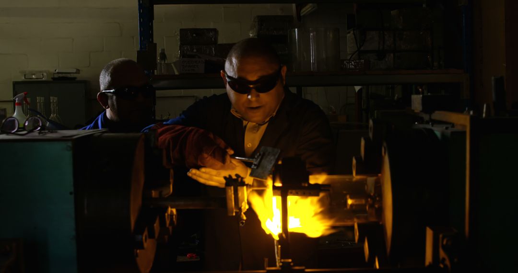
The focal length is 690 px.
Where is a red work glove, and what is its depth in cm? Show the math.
Pixel: (193, 147)
Edge pixels: (151, 128), (229, 160)
Size in pixels = sqrt((229 - 151)^2 + (160 - 128)^2) = 84 px
True size ≈ 24.5 cm
Distance from the camera = focal length * true size / size in pixels = 690 * 24.5 / 84 = 201.2 cm
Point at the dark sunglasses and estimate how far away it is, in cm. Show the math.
Pixel: (254, 84)
Edge pixels: (228, 85), (278, 80)
Size in pixels = sqrt((278 - 228)^2 + (85 - 80)^2) = 50 px
True size ≈ 15.6 cm
Distance from the camera = focal length * true size / size in pixels = 690 * 15.6 / 50 = 215.3 cm
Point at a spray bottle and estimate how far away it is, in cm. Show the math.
Pixel: (19, 108)
Edge pixels: (19, 128), (20, 93)
Size in pixels = sqrt((20 - 19)^2 + (128 - 93)^2) = 35 px
True size ≈ 14.5 cm
Distance from the camera = focal length * true size / size in pixels = 690 * 14.5 / 35 = 285.9 cm
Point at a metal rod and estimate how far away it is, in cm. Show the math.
Pixel: (188, 202)
Edge pixels: (143, 201), (225, 202)
Size in pixels = sqrt((225 - 143)^2 + (202 - 201)^2) = 82 px
True size ≈ 19.6 cm
Distance from the camera = focal length * true size / size in pixels = 690 * 19.6 / 82 = 164.9 cm
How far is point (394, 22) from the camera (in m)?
3.049
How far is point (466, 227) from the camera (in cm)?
154.5
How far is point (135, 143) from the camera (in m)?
1.577
